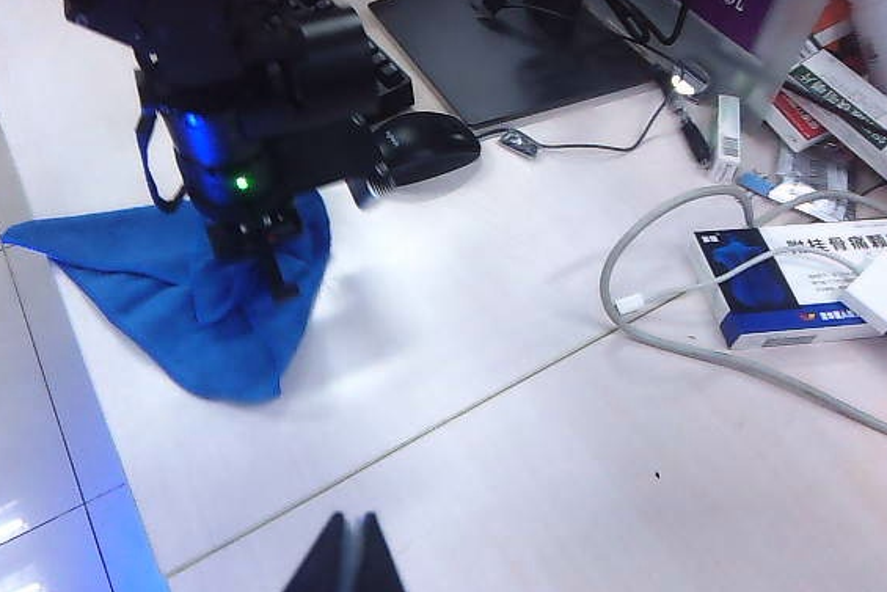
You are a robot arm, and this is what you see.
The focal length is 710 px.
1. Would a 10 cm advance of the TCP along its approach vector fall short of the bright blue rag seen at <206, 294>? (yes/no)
yes
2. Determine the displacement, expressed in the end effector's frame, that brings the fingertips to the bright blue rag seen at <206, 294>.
left: 14.7 cm, down: 21.0 cm, forward: 34.3 cm
